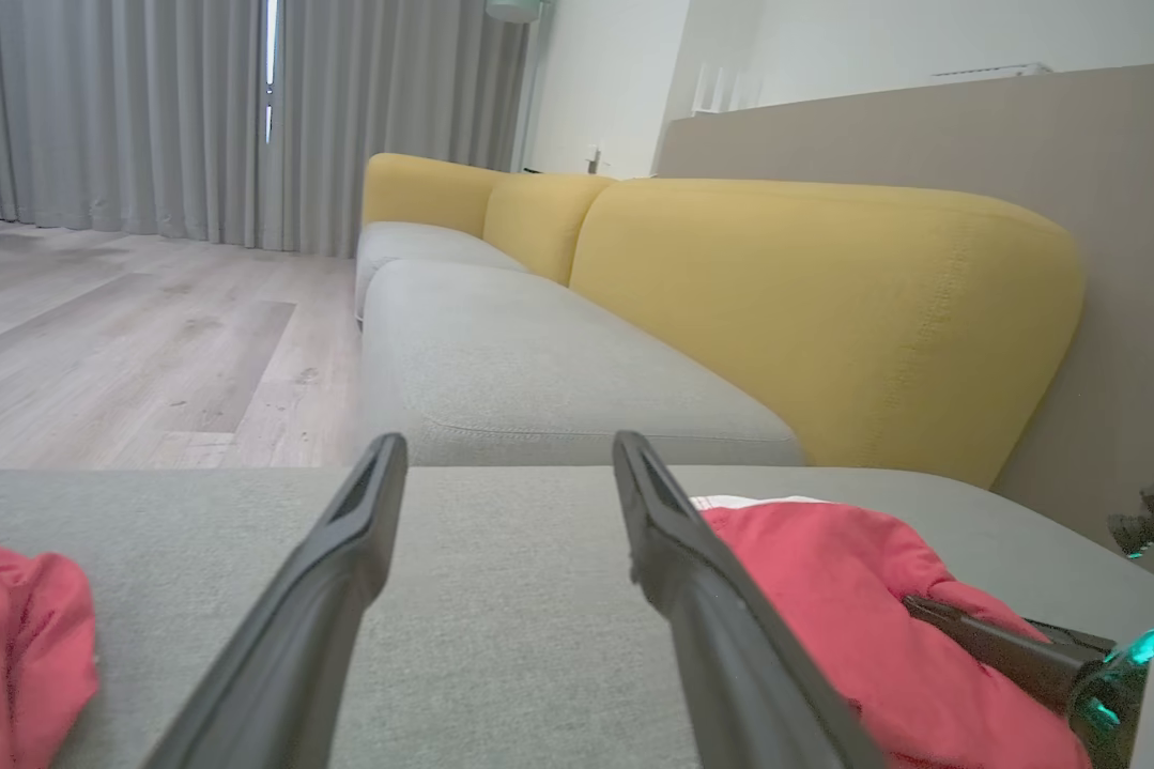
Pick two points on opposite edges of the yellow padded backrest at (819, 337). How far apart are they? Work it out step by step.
Real span ≈ 41.9 cm
Endpoints: (805, 451), (839, 185)
Apparent span = √((839 - 805)² + (451 - 185)²) = 268 px
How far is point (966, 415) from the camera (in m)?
0.683
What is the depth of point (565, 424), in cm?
60.0
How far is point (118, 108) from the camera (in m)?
2.789
